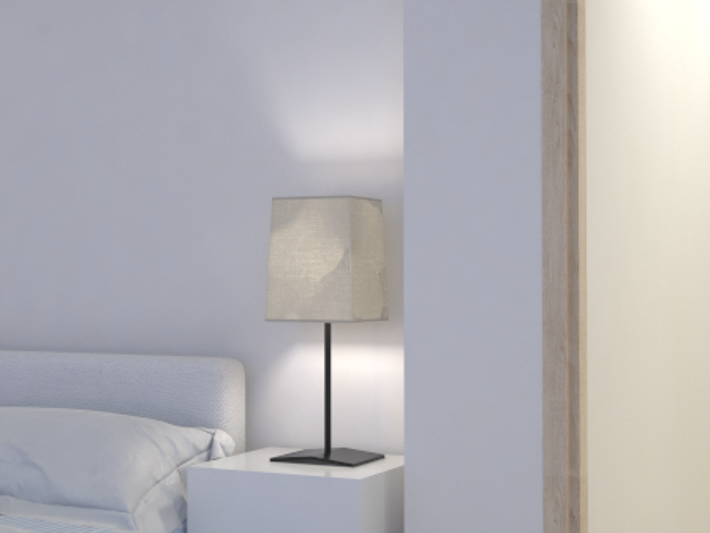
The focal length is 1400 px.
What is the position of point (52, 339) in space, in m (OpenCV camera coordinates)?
(-0.79, 0.19, 3.63)

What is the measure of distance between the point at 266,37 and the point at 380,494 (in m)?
1.16

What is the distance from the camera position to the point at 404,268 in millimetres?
2924

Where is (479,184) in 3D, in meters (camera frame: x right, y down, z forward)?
(0.25, -0.17, 2.86)

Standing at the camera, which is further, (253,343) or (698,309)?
(698,309)

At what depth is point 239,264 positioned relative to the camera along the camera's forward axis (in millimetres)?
3412

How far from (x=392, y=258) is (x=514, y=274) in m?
0.48

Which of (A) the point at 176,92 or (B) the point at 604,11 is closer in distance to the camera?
(B) the point at 604,11

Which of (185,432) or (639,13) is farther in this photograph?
(639,13)

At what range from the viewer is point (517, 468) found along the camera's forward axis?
2827 millimetres

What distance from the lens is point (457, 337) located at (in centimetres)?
288

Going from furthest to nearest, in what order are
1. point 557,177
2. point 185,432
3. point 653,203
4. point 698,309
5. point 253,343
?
point 698,309, point 653,203, point 253,343, point 185,432, point 557,177

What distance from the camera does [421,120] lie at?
291 cm

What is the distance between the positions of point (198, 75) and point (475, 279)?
39.5 inches

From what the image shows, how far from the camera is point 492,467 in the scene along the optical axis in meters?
2.85

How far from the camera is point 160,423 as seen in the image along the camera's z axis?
316 cm

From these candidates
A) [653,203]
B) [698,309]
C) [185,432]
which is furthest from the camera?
[698,309]

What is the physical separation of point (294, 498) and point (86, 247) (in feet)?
3.43

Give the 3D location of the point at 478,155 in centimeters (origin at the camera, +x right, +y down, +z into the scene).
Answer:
(25, -22, 286)

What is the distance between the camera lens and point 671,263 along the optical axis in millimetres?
3875

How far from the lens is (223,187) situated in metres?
3.43

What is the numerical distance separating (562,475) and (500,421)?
16 cm

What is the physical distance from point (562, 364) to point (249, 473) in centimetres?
69
